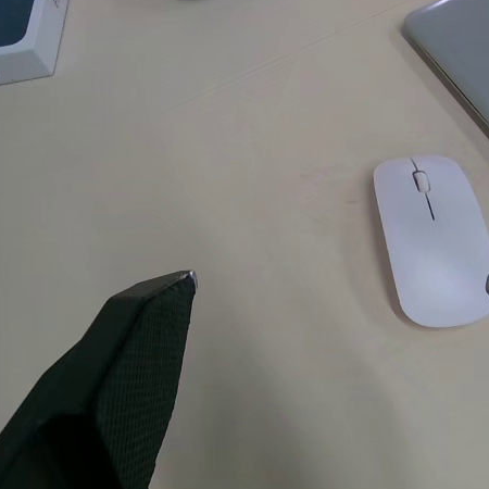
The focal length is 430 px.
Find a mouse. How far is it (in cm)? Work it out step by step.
Pixel: (434, 225)
Opposite edges: (388, 251), (487, 229)
Size in pixels = √((487 − 388)² + (251 − 229)²) = 101 px
Physical size ≈ 5.2 cm
Distance from the camera = focal length × physical size ÷ size in pixels = 430 × 5.2 ÷ 101 = 22.1 cm
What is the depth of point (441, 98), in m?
0.287
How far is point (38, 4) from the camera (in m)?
0.364
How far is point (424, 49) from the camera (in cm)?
31.1
